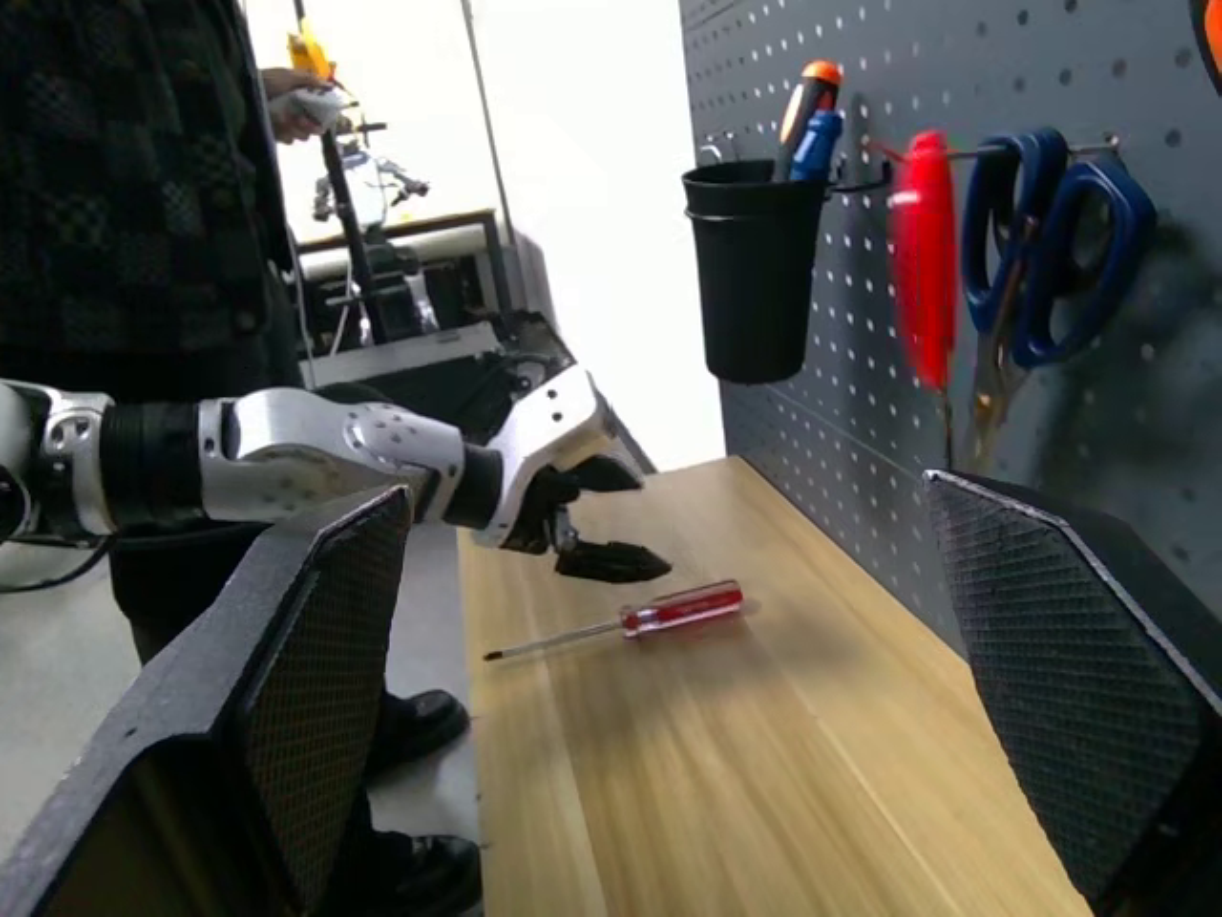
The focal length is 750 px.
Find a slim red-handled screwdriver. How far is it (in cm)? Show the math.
Pixel: (715, 600)
Endpoints: (485, 655), (741, 594)
Apparent span = sqrt((741 - 485)**2 + (655 - 594)**2) = 263 px
Real span ~ 18.9 cm
Depth = focal length * real span / apparent span = 750 * 18.9 / 263 = 53.9 cm
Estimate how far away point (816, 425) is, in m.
0.59
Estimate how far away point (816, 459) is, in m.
0.60
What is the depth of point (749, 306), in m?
0.44
